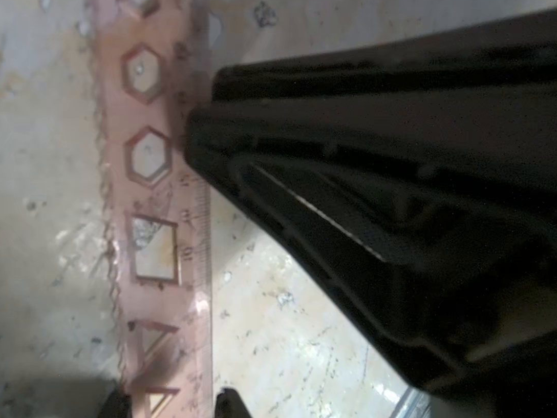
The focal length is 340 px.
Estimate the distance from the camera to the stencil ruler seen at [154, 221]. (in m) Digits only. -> 0.084
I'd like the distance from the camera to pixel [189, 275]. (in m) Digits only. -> 0.095
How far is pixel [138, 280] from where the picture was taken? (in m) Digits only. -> 0.083
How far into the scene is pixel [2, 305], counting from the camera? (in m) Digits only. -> 0.059
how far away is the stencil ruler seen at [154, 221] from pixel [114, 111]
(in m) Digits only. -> 0.028
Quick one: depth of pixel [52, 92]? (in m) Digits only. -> 0.060
